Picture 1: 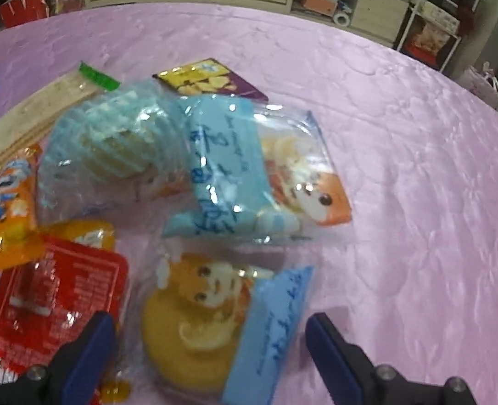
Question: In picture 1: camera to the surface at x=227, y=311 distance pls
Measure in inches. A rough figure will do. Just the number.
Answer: 3

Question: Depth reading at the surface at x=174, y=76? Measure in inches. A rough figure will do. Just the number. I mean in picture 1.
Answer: 7

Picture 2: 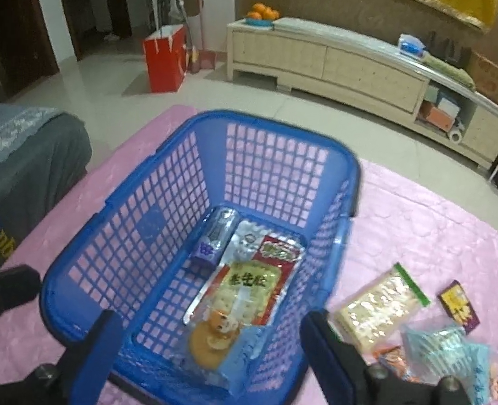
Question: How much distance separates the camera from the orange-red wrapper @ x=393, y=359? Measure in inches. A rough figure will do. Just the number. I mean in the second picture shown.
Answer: 8

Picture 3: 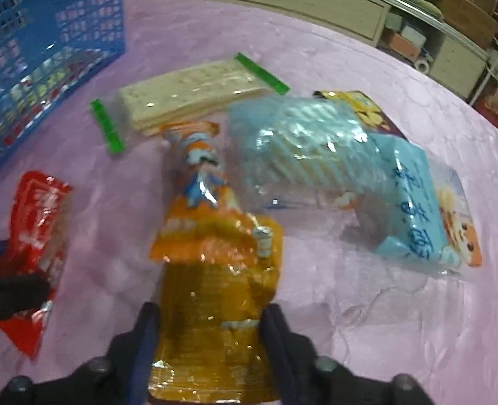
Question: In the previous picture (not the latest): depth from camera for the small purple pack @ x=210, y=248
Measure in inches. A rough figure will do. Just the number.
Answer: 11

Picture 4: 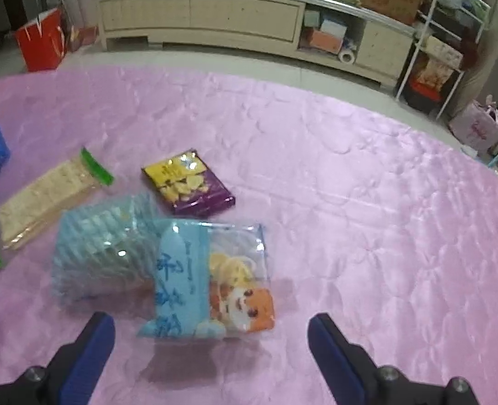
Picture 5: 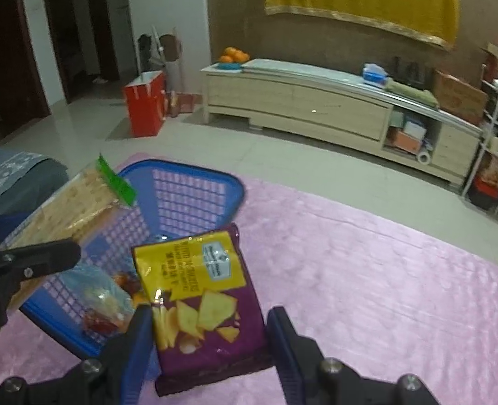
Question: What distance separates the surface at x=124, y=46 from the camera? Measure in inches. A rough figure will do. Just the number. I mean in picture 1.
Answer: 9

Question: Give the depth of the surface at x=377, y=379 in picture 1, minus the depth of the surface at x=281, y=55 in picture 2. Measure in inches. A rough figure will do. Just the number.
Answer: -50

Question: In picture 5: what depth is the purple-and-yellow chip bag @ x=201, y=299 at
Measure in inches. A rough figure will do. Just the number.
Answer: 4

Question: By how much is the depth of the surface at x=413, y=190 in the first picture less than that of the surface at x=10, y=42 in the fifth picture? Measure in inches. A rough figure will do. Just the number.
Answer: 56

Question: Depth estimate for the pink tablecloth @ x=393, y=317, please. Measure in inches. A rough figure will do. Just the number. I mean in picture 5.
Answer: 13

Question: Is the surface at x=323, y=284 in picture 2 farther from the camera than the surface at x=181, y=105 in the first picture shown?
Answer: Yes.

